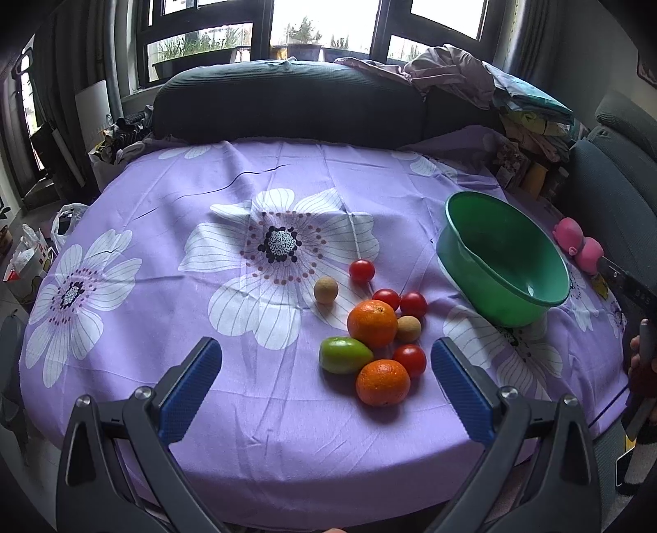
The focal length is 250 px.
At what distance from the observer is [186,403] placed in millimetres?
71

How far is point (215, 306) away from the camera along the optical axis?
8.53 inches

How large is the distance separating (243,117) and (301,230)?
0.44m

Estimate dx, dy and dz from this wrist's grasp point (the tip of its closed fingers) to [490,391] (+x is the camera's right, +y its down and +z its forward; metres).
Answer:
(0.055, 0.007, -0.065)

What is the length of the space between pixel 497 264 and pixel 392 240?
0.18m

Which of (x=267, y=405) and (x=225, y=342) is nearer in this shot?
(x=267, y=405)

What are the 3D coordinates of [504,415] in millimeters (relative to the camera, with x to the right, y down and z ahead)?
(53, 45, 53)

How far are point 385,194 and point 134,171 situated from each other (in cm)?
54.4

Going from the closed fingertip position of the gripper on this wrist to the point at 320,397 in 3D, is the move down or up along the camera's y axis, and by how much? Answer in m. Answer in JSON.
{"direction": "down", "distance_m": 0.069}

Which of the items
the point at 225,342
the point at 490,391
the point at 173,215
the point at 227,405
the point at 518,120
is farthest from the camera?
the point at 518,120

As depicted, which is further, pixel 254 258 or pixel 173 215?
pixel 173 215

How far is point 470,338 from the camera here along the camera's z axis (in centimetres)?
20.9

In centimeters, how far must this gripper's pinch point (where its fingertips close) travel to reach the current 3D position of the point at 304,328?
11.2

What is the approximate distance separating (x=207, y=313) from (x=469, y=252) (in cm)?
25.4

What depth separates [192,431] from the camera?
0.13 meters

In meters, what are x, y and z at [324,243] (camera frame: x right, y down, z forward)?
(-0.007, -0.030, 0.301)

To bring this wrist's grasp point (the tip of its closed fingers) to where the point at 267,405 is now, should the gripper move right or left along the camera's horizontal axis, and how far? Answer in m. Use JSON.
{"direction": "left", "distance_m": 0.046}

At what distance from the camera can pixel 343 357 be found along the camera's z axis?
0.637 ft

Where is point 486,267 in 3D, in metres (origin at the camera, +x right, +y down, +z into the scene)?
(0.149, -0.001, 0.206)

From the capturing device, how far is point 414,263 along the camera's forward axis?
283 millimetres

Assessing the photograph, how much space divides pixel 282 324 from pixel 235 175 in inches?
11.57

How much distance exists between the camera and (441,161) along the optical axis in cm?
56.4

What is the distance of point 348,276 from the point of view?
11.27 inches

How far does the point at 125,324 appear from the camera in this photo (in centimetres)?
19.3

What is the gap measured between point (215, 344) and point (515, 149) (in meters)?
0.79

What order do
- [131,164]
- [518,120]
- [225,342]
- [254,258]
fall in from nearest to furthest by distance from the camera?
[225,342] < [254,258] < [131,164] < [518,120]

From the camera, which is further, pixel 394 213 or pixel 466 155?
pixel 466 155
